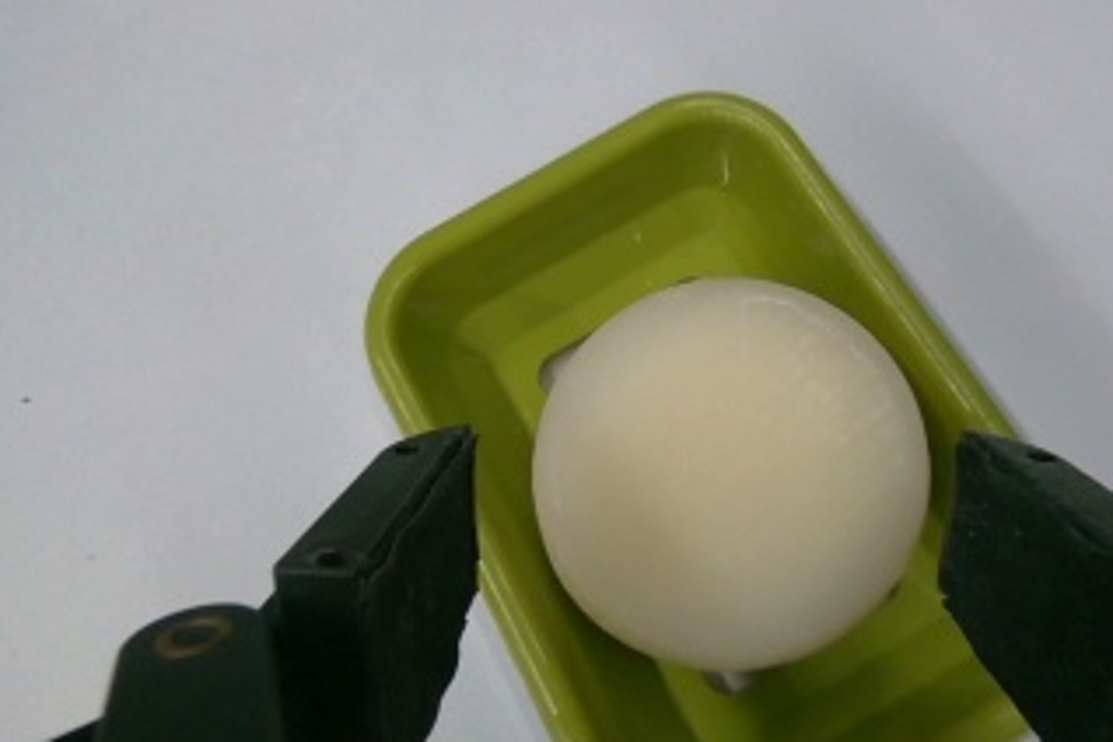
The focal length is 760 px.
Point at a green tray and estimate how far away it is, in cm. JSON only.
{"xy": [691, 197], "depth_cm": 16.4}
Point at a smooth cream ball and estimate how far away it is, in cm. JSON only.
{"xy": [733, 463], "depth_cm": 12.0}
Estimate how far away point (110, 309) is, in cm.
19.5
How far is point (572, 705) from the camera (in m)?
0.124
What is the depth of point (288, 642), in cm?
6.1
